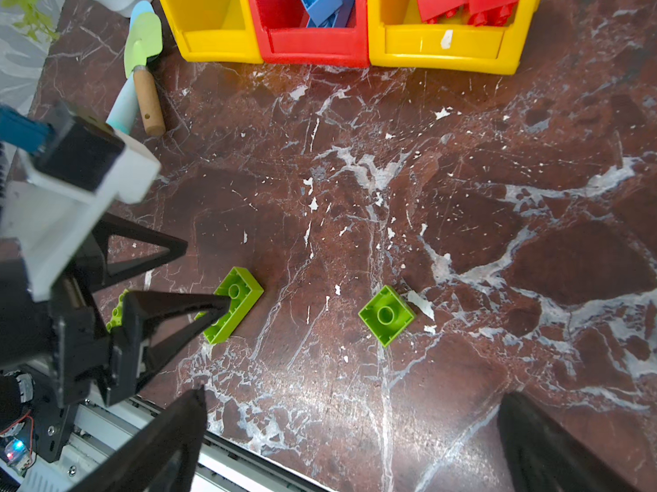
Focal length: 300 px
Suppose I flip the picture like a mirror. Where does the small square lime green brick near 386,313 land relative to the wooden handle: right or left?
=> left
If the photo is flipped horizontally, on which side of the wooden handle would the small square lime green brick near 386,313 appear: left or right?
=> left
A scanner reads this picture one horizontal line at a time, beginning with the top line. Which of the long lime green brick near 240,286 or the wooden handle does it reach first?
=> the wooden handle
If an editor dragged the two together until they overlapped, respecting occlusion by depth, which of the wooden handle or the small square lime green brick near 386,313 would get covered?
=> the wooden handle
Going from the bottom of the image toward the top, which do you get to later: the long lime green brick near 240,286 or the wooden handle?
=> the wooden handle
